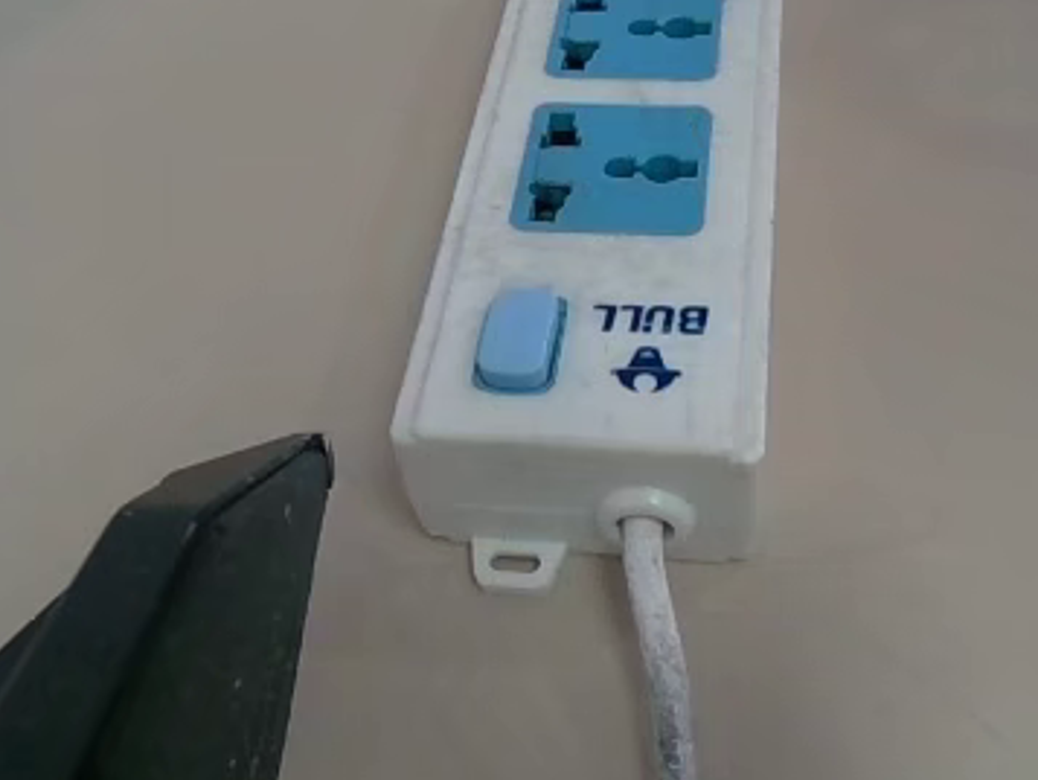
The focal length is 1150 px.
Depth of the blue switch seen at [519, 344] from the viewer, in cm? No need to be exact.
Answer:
Close to 17 centimeters.
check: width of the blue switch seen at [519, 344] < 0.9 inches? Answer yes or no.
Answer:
yes
